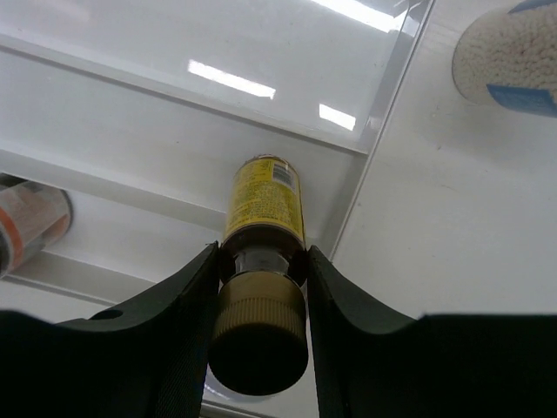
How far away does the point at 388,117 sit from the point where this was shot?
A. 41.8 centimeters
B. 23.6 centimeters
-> B
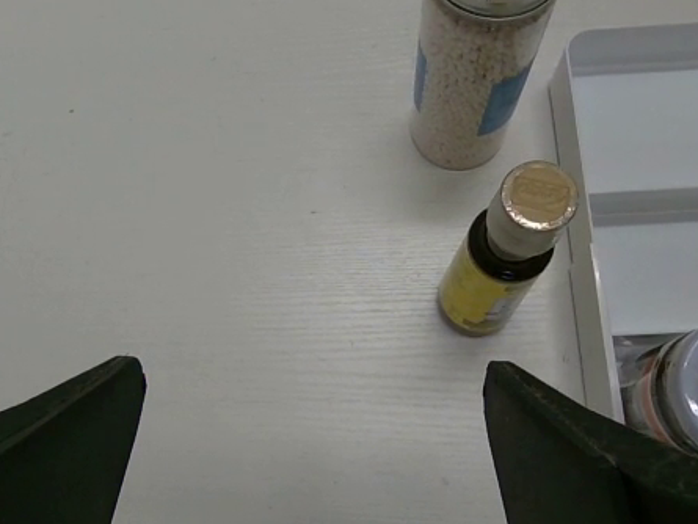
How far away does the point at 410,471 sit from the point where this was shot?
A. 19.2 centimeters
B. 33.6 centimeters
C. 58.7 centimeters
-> B
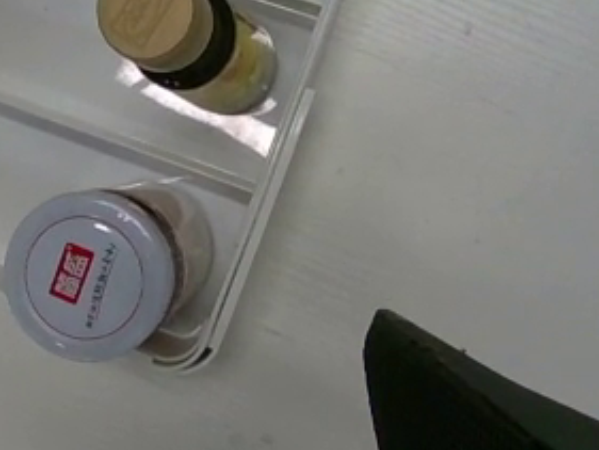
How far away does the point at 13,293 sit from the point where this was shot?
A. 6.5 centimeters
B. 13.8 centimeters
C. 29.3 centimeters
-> C
